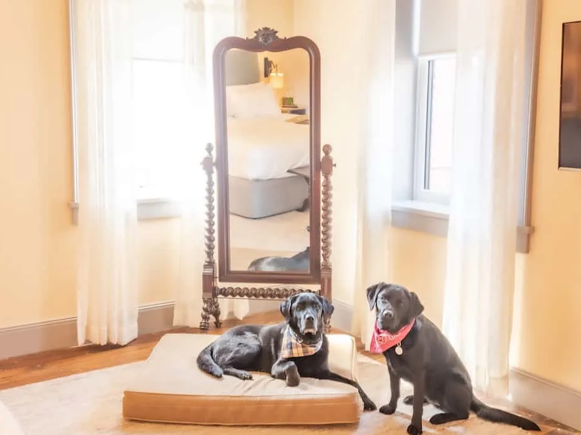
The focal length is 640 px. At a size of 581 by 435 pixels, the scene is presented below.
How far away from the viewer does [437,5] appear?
3428 mm

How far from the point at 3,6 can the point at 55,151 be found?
0.79 meters

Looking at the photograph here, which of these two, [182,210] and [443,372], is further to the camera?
[182,210]

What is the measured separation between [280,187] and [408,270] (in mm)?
852

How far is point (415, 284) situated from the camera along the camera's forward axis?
357cm

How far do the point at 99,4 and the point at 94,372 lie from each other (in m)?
1.96

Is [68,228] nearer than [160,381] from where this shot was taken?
No

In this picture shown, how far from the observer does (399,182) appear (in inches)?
147

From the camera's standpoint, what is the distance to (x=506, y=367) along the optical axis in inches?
115

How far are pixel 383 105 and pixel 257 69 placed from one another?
0.71m

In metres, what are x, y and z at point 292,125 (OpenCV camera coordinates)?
(0.01, -0.50, 3.52)

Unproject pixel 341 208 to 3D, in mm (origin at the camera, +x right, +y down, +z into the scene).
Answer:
(320, -58, 4070)

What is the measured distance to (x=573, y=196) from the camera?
107 inches

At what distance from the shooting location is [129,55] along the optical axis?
358 centimetres

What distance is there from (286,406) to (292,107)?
1.63 metres

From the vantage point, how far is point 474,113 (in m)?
2.92

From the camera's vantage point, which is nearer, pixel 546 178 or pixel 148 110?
pixel 546 178

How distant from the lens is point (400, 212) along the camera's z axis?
360 cm

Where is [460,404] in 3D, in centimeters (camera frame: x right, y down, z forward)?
(71, 79, 272)

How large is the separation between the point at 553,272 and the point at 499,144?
60 centimetres

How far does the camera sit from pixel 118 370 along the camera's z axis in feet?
11.0
